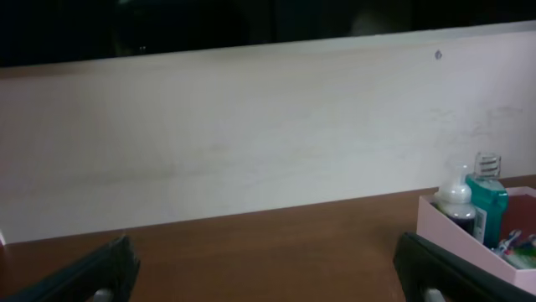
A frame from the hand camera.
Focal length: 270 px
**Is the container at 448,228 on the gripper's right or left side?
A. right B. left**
A. right

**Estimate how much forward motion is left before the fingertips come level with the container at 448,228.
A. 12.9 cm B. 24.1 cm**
B. 24.1 cm

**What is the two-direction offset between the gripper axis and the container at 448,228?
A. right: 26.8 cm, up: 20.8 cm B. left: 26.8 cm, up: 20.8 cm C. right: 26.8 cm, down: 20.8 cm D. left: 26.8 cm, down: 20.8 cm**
C. right: 26.8 cm, down: 20.8 cm

